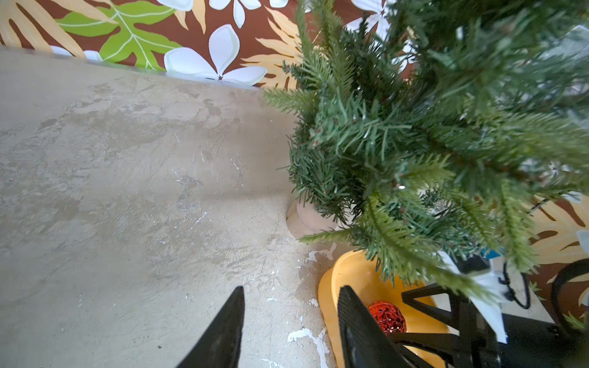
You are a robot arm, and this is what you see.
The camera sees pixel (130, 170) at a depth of 30.4 cm.
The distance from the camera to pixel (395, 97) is 14.7 cm.
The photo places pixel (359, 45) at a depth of 16.7 cm.
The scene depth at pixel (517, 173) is 9.0 cm.
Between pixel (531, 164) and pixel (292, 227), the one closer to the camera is pixel (531, 164).
